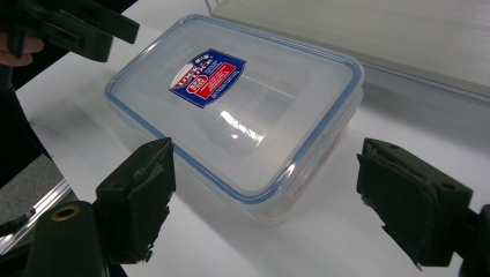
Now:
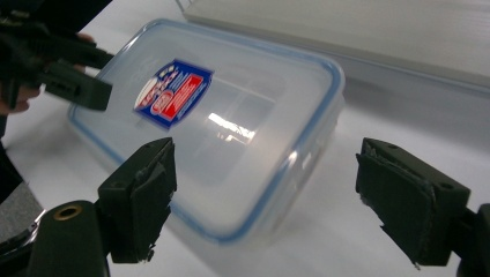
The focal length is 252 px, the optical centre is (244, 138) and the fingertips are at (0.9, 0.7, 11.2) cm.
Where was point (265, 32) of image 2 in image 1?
[287, 37]
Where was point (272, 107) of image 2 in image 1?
[294, 99]
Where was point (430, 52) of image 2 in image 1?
[440, 63]
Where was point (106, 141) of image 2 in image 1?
[142, 114]
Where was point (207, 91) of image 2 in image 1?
[239, 78]
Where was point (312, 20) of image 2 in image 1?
[332, 28]
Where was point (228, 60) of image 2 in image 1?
[259, 54]
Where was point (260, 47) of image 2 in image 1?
[288, 45]
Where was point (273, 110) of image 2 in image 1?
[295, 101]
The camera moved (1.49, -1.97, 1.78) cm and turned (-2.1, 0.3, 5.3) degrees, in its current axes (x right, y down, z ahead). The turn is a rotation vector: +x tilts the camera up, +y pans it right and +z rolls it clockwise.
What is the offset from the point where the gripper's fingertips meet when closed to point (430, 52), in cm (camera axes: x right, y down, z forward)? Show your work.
In image 1: (440, 63)
Lens distortion: small
Corrected for the turn = (440, 63) rotated by (2.1, -0.3, -5.3) degrees = (432, 35)
Disparity in y = 35 − 52 = -17 px
Pixels from centre = 35 − 138 = -103 px
Depth = (focal length × move down − pixels from centre × move ahead) ÷ disparity = (252 × (-1.97) − (-103) × 1.78) ÷ (-17) = (-496.44 − (-183.34)) ÷ (-17) = -313.1 ÷ (-17) = 18.4 cm
Right of the camera = (x − centre x) × depth ÷ focal length = (430 − 244) × 18.4 ÷ 252 = 13.6 cm
Down from the camera = (y − centre y) × depth ÷ focal length = (52 − 138) × 18.4 ÷ 252 = -6.3 cm
From the fingertips = (right, down, depth) − fingertips = (13.6, -6.3, 18.4) − (0.9, 0.7, 11.2) = (12.7, -7.0, 7.2) cm
Is that point where the fingertips would close? no
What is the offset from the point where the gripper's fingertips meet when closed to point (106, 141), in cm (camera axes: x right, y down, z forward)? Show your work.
In image 1: (142, 114)
Lens distortion: small
Corrected for the turn = (142, 114) rotated by (2.1, -0.3, -5.3) degrees = (138, 114)
Disparity in x = 138 − 106 = 32 px
Pixels from centre = 138 − 244 = -106 px
Depth = (focal length × move right − pixels from centre × move ahead) ÷ disparity = (252 × 1.49 − (-106) × 1.78) ÷ 32 = (375.48 − (-188.68)) ÷ 32 = 564.16 ÷ 32 = 17.6 cm
Right of the camera = (x − centre x) × depth ÷ focal length = (106 − 244) × 17.6 ÷ 252 = -9.6 cm
Down from the camera = (y − centre y) × depth ÷ focal length = (141 − 138) × 17.6 ÷ 252 = 0.2 cm
From the fingertips = (right, down, depth) − fingertips = (-9.6, 0.2, 17.6) − (0.9, 0.7, 11.2) = (-10.5, -0.5, 6.4) cm
Is that point where the fingertips would close? no
